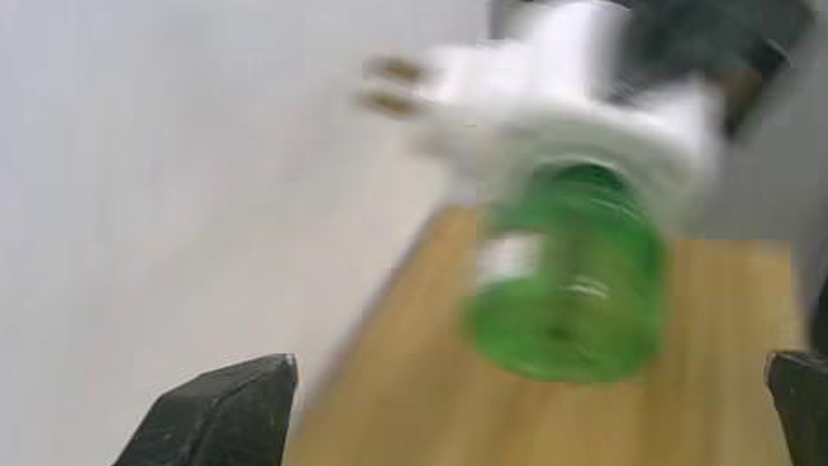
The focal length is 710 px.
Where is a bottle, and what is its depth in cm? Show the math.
Position in the image: (566, 306)
Edges: (551, 380), (594, 165)
Size in the image = √((594 − 551)² + (380 − 165)²) = 219 px
Actual size ≈ 4.9 cm
Distance = focal length × actual size ÷ size in the image = 710 × 4.9 ÷ 219 = 15.9 cm
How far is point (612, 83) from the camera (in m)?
0.153
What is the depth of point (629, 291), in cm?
14.7
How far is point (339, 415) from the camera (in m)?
0.439
